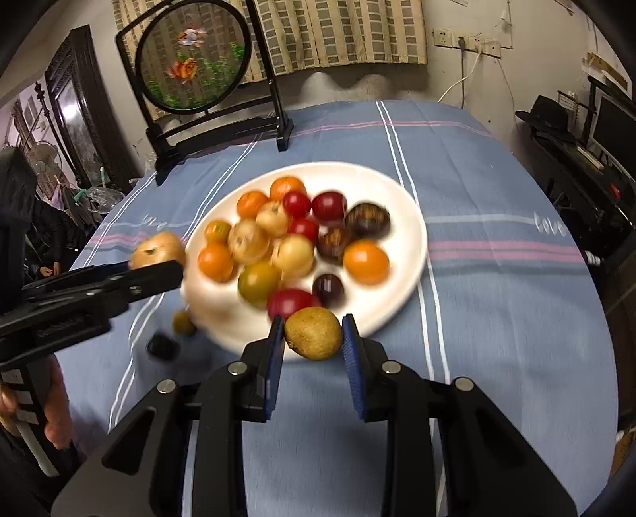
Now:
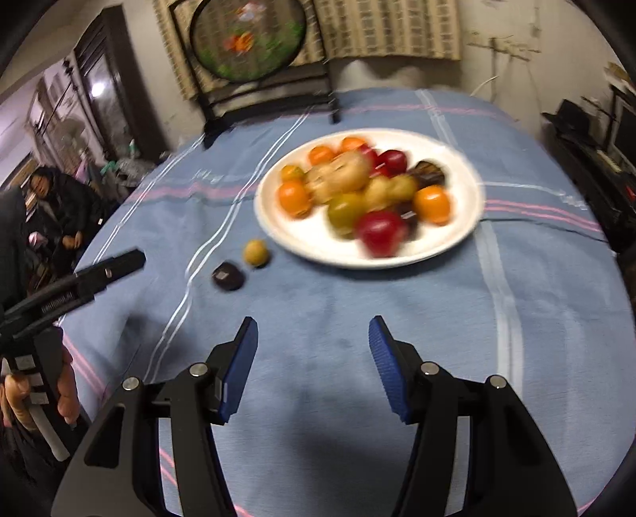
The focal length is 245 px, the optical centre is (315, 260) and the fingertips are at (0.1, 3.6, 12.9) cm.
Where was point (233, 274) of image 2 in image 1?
[163, 345]
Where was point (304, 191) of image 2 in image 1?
[227, 252]
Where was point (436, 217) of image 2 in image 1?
[367, 278]
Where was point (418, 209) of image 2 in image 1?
[347, 269]
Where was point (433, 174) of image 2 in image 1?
[371, 220]
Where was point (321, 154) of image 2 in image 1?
[249, 202]
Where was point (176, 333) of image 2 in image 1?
[125, 399]
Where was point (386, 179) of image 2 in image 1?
[313, 235]
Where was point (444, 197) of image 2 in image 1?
[376, 253]
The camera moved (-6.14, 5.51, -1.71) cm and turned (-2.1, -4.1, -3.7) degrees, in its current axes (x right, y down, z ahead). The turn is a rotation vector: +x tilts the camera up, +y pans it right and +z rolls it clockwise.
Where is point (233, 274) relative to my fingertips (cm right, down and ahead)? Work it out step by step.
In image 1: (163, 345)
Lens distortion: too large to triangulate
Depth ≈ 22.4 cm
Right of the camera ≈ -7.8 cm
Down from the camera ≈ 1.4 cm
From the fingertips = (right, down, depth) - fingertips = (-7.8, 1.4, 22.4) - (0.1, 3.6, 12.9) = (-7.9, -2.2, 9.5) cm
Between the fingers? no
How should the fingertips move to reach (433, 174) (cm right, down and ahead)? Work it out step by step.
In image 1: (371, 220)
Lens distortion: too large to triangulate
Depth ≈ 24.4 cm
Right of the camera ≈ 13.6 cm
Down from the camera ≈ -9.8 cm
From the fingertips = (right, down, depth) - fingertips = (13.6, -9.8, 24.4) - (0.1, 3.6, 12.9) = (13.5, -13.4, 11.5) cm
Between the fingers? no
